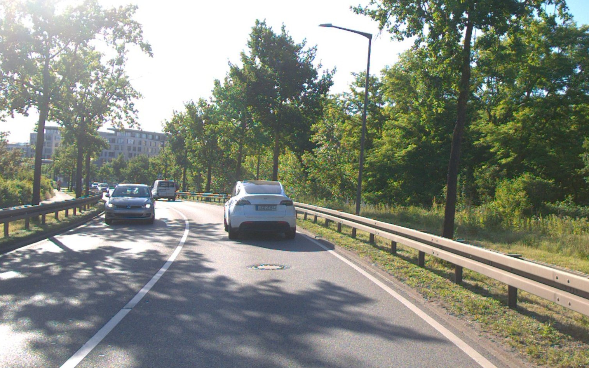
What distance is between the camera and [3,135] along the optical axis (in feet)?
160

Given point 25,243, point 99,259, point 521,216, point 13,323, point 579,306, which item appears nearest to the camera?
point 579,306

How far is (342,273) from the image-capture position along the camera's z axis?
11.1 metres

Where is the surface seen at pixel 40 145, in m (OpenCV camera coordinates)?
(-8.86, -1.28, 22.11)

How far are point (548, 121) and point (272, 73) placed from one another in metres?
19.5

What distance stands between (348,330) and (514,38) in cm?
633

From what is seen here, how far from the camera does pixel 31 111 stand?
68.5 ft

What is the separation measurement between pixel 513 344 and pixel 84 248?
11.6m

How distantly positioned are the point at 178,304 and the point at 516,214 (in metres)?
21.0

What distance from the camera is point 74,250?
14527 mm

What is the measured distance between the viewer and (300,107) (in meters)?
35.7

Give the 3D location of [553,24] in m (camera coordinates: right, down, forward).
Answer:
(4.62, -2.72, 11.10)

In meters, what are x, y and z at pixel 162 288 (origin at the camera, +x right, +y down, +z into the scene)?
(-1.94, 1.47, 9.31)

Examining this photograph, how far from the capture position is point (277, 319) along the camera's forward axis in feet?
23.7

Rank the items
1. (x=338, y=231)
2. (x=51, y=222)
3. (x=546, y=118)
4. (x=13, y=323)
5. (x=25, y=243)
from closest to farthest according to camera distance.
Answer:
1. (x=13, y=323)
2. (x=25, y=243)
3. (x=338, y=231)
4. (x=51, y=222)
5. (x=546, y=118)

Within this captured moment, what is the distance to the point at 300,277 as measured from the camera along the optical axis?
34.4ft

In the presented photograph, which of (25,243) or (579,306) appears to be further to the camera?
(25,243)

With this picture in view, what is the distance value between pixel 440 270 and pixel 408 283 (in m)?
1.47

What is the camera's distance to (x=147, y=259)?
1282 cm

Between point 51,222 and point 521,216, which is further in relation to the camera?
point 521,216

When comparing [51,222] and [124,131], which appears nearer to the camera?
[51,222]

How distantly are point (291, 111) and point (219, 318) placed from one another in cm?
2873

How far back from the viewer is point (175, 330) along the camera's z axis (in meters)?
6.69
